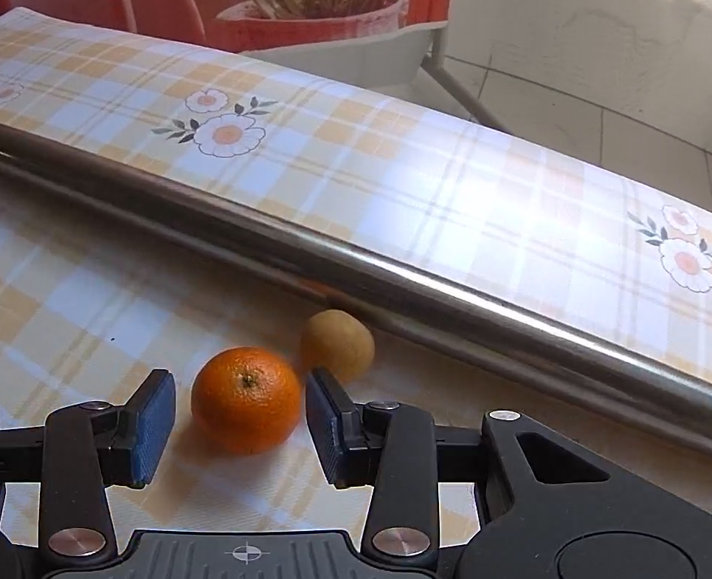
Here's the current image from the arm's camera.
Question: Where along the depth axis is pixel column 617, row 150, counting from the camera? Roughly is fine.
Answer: Roughly 1.11 meters.

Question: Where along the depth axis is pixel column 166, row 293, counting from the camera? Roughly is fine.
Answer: Roughly 0.23 meters.

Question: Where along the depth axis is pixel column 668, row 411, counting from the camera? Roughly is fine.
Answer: Roughly 0.19 meters.

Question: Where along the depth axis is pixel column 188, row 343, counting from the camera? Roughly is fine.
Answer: Roughly 0.21 meters.

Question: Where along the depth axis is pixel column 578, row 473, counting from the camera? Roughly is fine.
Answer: Roughly 0.08 meters.

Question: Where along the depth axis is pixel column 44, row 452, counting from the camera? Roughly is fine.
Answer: Roughly 0.07 meters.

